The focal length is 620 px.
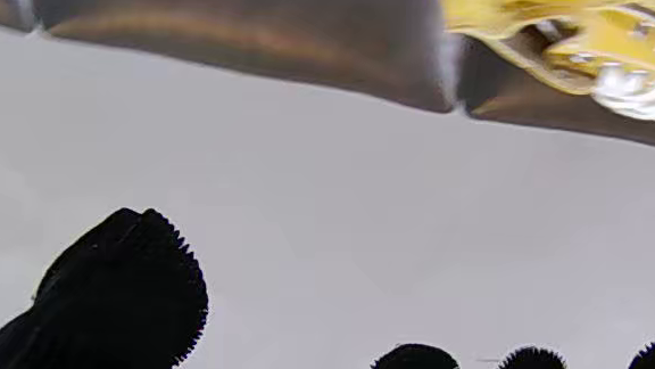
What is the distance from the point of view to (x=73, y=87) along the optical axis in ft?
2.048

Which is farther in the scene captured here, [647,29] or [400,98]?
[400,98]

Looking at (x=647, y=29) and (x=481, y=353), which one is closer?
(x=647, y=29)

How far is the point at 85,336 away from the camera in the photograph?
74 mm

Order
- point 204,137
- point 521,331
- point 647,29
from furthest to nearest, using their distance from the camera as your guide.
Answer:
point 204,137 → point 521,331 → point 647,29

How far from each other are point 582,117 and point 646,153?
5.0 centimetres

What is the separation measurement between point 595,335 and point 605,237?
0.227 ft

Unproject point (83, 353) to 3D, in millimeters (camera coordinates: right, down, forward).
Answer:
(-27, 19, 73)

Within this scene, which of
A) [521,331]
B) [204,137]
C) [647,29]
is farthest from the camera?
[204,137]

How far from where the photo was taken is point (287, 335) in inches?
19.53

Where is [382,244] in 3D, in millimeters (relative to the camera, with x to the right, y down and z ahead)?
(44, 47, 480)

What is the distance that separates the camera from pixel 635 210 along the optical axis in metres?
0.409

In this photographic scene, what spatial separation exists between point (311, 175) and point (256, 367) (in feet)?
0.528

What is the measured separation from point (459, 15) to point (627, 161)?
260 mm

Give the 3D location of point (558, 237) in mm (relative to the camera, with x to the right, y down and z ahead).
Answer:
(166, 38, 427)

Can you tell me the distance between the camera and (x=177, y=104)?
1.916 ft

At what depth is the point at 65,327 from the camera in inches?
2.93

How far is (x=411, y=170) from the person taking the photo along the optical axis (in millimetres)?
482

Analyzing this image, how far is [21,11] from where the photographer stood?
65.1cm

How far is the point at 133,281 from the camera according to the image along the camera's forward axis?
0.083 meters

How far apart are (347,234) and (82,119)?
0.285m

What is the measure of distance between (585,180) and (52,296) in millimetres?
410
